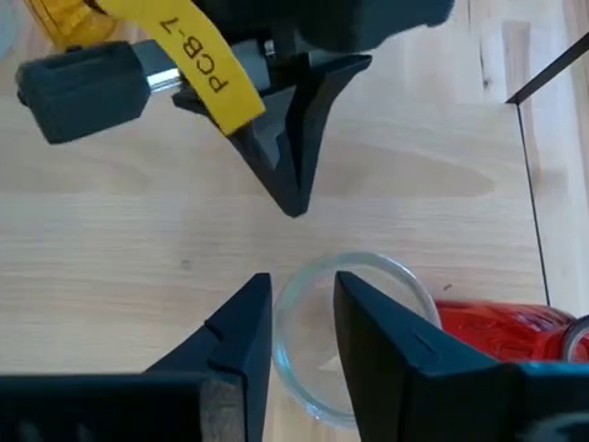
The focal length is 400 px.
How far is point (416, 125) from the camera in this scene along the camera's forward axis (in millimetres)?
288

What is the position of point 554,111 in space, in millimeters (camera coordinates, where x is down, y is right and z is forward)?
(-93, 219, 354)

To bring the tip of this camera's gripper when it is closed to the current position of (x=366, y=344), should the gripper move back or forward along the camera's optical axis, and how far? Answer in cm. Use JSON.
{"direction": "back", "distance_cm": 3.0}

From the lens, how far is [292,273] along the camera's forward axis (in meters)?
0.255

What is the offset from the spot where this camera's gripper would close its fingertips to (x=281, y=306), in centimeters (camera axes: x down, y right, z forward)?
(3.4, -1.1, 14.0)

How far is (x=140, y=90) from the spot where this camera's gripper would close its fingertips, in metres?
0.076

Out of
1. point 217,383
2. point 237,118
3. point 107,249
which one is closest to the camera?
point 217,383

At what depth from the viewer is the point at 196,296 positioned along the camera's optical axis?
0.246 metres

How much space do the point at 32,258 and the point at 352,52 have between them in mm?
237

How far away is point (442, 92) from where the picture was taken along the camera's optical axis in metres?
0.349

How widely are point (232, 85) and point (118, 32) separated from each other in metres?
0.284

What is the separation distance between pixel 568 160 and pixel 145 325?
1.153ft

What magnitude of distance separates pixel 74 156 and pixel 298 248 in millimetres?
164

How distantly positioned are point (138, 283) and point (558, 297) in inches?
11.99

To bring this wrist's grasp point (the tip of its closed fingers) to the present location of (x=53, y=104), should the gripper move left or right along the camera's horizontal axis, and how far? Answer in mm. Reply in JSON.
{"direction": "left", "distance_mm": 69}

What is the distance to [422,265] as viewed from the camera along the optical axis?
264 mm

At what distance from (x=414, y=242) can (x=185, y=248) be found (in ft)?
0.486

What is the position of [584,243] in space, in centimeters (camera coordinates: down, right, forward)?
(1.8, 22.5, 32.6)

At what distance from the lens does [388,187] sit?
0.275 m

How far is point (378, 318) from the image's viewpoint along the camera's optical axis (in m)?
0.078

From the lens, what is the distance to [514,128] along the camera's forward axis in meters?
0.294

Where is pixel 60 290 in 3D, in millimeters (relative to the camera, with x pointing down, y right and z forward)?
(43, -146, 239)

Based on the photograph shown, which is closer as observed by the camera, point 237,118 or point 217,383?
point 217,383

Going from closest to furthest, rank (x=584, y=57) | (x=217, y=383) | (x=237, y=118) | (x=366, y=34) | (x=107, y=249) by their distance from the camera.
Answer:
(x=217, y=383) → (x=366, y=34) → (x=237, y=118) → (x=107, y=249) → (x=584, y=57)

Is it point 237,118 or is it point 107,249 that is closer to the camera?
point 237,118

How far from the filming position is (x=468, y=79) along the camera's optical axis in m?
0.355

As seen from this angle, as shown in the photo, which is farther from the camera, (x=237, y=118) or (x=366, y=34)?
(x=237, y=118)
